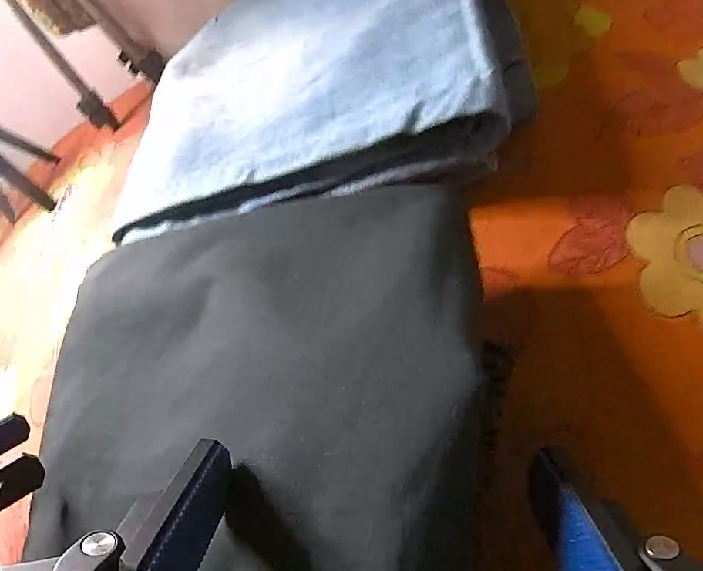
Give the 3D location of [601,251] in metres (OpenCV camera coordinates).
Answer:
(0.101, -0.015, 0.172)

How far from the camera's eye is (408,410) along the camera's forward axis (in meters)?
0.11

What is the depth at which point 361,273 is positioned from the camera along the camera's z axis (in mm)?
141

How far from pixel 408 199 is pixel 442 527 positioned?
101mm

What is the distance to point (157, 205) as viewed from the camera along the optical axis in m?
0.25

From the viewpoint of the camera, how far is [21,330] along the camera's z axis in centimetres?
34.2

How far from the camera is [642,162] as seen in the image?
0.18 m

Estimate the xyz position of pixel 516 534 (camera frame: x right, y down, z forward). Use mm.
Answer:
(53, 80, 130)

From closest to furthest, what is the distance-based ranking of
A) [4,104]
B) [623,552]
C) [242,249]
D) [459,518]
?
[623,552] → [459,518] → [242,249] → [4,104]

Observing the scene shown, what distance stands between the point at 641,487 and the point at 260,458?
0.12 metres

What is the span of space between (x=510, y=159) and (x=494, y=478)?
0.15 m

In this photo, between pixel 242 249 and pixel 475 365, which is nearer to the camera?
pixel 475 365

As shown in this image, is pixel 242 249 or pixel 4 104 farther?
pixel 4 104

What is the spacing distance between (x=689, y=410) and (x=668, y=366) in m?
0.02

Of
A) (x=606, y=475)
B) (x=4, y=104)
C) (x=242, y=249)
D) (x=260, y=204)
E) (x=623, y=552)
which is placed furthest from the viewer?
(x=4, y=104)

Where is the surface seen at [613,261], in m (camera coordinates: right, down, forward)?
(0.104, -0.011, 0.167)

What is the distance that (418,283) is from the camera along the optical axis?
0.13 m

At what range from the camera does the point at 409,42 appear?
22.4cm

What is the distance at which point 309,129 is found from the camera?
23.0 centimetres

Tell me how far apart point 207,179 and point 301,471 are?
18.4cm

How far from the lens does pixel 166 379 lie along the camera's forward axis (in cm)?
16.8

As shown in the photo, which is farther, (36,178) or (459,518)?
(36,178)

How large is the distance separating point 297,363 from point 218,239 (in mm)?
80
